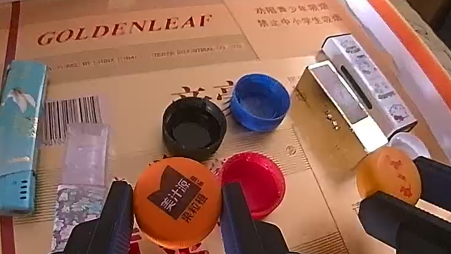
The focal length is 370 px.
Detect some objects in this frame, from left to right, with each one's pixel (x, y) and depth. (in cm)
- black bottle cap: [194, 128], 17.9 cm
- blue bottle cap: [259, 102], 19.4 cm
- red bottle cap: [263, 183], 16.1 cm
- small metal box: [366, 82], 20.3 cm

